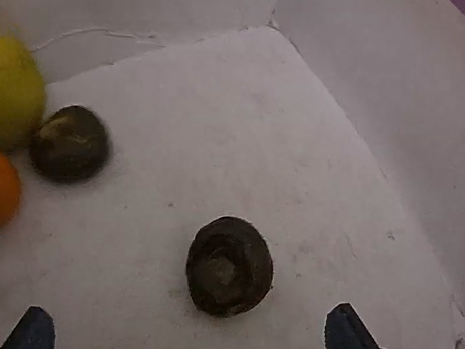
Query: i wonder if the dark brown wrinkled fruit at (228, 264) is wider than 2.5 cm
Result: yes
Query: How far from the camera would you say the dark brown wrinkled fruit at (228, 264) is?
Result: 17.0 cm
